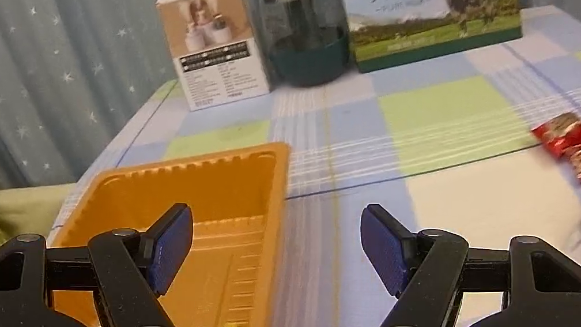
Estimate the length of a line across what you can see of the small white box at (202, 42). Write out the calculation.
True size ≈ 13.3 cm
Edges: (170, 50), (254, 31)
Size in the image = √((254 − 170)² + (50 − 31)²) = 86 px
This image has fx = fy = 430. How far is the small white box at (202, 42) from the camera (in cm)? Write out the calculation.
Distance = focal length × true size / size in the image = 430 × 13.3 / 86 = 66.5 cm
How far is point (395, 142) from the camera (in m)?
0.459
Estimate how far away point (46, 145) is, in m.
1.082
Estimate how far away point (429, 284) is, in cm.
7.1
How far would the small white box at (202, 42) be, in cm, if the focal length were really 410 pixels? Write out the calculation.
Distance = focal length × true size / size in the image = 410 × 13.3 / 86 = 63.4 cm
